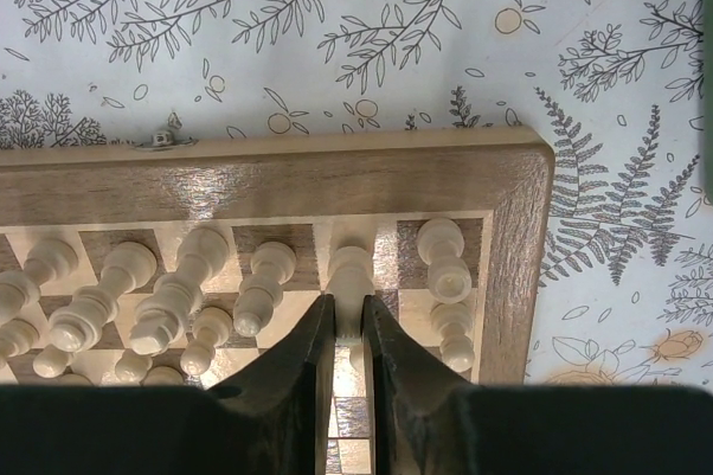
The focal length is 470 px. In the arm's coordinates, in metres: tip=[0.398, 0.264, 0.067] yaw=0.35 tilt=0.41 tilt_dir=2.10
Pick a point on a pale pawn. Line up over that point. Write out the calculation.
Pale pawn: pixel (51, 261)
Spot straight below the gripper: (346, 308)
Gap right in the picture ≈ -0.113 m
Gap up in the picture ≈ 0.002 m
Picture right, in the arm's axes = (cos(yaw), sin(yaw)) = (cos(0.35), sin(0.35)) = (0.939, 0.343)
Picture up, in the arm's axes = (-sin(yaw), cos(yaw)) = (-0.343, 0.939)
Move = gap right × picture right + gap up × picture up = -0.113 × (0.939, 0.343) + 0.002 × (-0.343, 0.939) = (-0.107, -0.037) m
New position = tip + move = (0.398, 0.264) + (-0.107, -0.037) = (0.291, 0.227) m
Length of the move = √((-0.107)² + (-0.037)²) = 0.113 m
Already lined up (within 0.02 m)? 0.113 ≥ 0.02, so no
